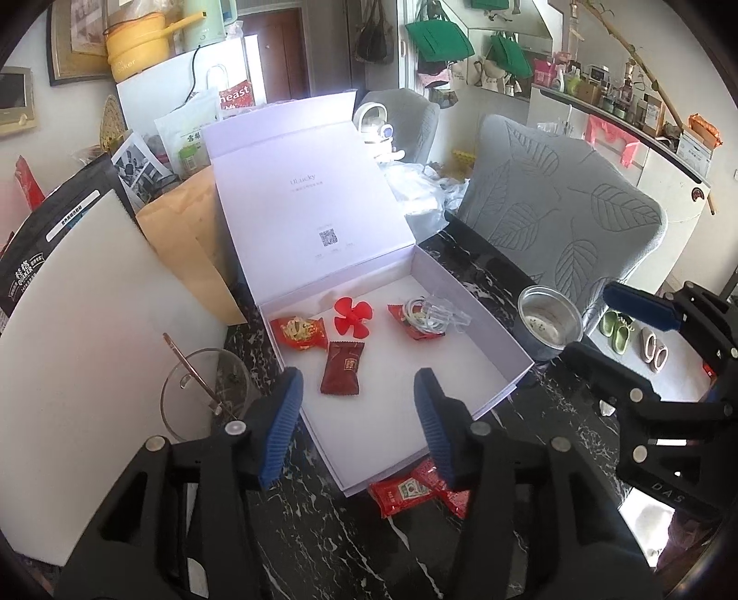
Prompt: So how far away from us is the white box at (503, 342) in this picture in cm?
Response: about 28.2 centimetres

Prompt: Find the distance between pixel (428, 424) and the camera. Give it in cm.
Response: about 9.2 centimetres

